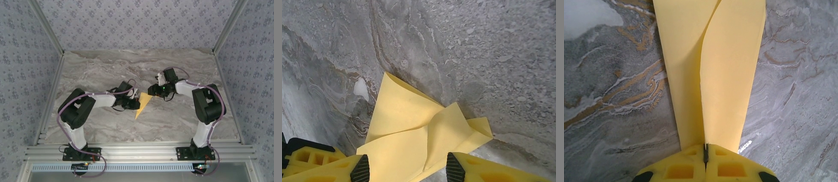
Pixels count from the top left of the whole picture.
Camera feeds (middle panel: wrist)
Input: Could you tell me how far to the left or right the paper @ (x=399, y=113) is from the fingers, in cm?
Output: Left 0.5 centimeters
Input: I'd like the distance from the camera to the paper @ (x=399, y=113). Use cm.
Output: Approx. 13.8 centimeters
